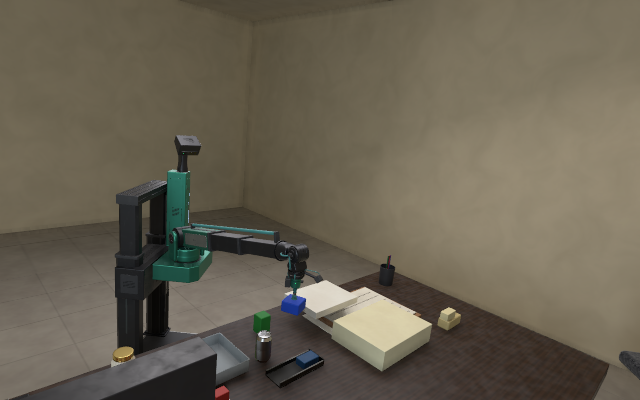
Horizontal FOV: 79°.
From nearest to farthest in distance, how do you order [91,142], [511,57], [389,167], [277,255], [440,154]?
[277,255] < [511,57] < [440,154] < [389,167] < [91,142]

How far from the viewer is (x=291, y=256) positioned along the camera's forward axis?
147.1cm

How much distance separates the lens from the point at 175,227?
2.31m

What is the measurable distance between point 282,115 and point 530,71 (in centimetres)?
339.2

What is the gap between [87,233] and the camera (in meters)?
4.78

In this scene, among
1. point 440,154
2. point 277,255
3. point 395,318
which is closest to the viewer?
point 277,255

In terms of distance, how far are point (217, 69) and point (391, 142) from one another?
3045mm

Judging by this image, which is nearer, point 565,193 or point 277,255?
point 277,255

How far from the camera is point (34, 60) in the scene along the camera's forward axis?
4.35 metres

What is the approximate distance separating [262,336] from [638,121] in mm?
3128

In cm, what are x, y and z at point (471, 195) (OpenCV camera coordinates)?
(149.0, -4.4, 384.0)

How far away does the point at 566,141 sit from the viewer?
3227 millimetres

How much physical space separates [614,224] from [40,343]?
14.097 feet

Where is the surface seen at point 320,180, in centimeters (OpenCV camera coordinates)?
(0.7, -26.6, 533.3)

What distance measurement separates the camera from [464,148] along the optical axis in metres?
3.85

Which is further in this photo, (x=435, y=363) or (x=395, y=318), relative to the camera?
(x=395, y=318)

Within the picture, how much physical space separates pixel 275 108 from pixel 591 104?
402.8cm

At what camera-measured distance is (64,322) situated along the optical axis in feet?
9.63

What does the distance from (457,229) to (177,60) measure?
14.146ft

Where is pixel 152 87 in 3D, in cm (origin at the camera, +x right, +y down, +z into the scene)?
(-226.6, -152.2, 528.5)

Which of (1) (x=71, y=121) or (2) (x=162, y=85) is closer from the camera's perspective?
(1) (x=71, y=121)

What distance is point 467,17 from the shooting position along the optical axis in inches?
146.60

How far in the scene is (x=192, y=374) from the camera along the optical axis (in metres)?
0.64
